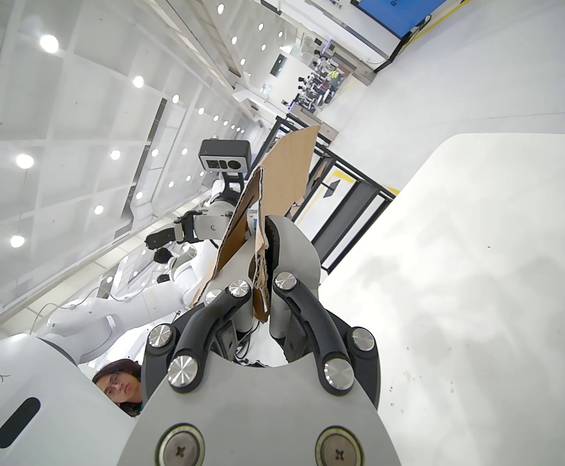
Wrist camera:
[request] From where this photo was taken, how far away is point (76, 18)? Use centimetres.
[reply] 236.0cm
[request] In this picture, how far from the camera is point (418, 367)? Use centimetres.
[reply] 29.9cm
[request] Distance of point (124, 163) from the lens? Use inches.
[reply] 167.5in
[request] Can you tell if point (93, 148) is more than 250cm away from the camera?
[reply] yes
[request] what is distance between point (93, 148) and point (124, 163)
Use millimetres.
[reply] 710mm
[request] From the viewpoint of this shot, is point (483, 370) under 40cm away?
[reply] yes
